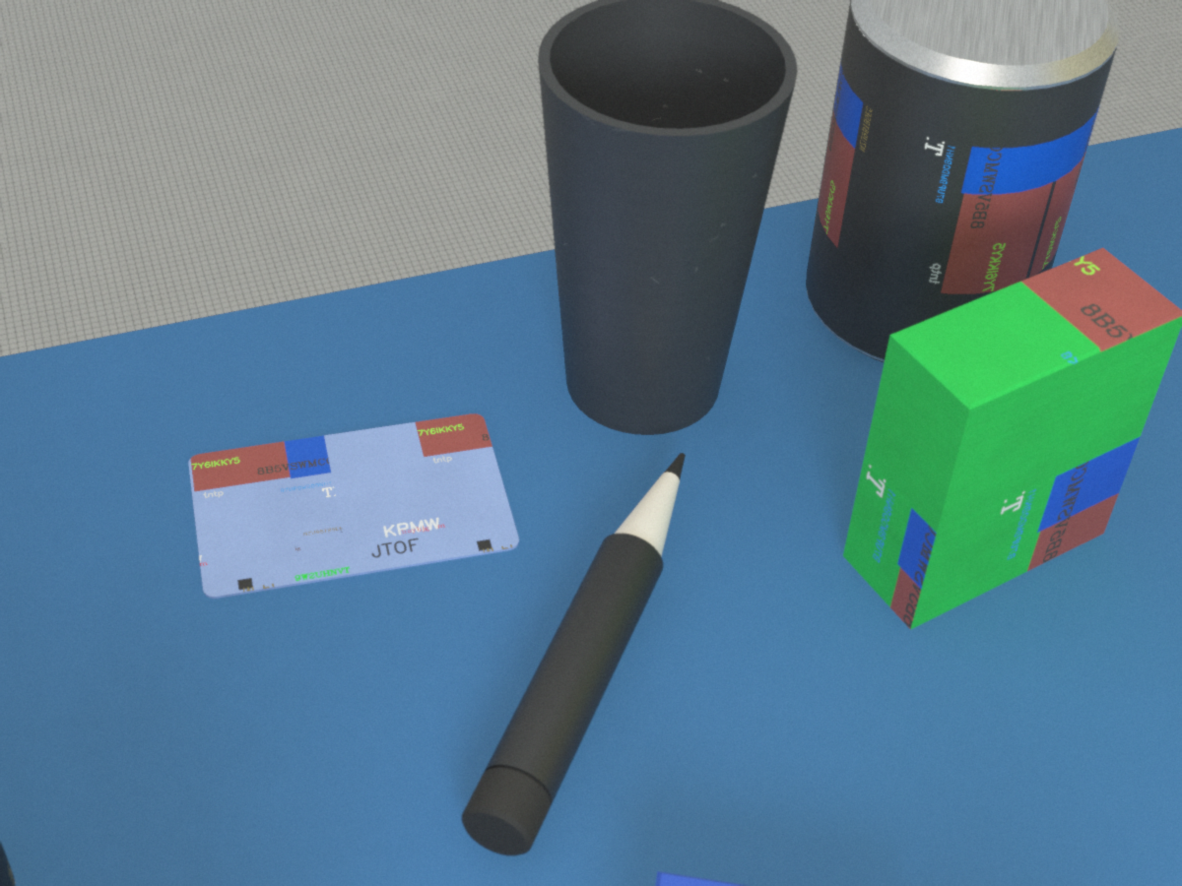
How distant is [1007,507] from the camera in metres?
0.43

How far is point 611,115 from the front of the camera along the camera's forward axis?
476mm

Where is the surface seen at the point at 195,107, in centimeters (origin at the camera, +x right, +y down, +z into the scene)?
(-46.0, -39.0, 197.0)

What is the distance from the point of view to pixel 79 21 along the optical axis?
2.09 metres

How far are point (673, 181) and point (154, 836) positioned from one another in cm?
20.2

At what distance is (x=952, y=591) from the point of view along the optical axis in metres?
0.45

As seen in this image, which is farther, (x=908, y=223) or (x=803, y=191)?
(x=803, y=191)

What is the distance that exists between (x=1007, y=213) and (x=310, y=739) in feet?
0.78

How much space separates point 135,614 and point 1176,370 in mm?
320

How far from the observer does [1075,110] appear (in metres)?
0.46

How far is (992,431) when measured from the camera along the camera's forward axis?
405 mm

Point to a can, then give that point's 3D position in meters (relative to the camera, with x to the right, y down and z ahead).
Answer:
(951,155), at (0.098, -0.079, 0.462)

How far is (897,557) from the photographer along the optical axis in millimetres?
443

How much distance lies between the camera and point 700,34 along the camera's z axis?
0.46 metres

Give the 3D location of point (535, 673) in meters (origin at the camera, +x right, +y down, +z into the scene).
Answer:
(-0.014, 0.057, 0.420)

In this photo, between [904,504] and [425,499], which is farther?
[425,499]

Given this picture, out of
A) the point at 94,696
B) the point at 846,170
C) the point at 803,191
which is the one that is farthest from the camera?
the point at 803,191

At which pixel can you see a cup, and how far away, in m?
[657, 195], 0.427 m

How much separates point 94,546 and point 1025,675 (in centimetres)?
25.2
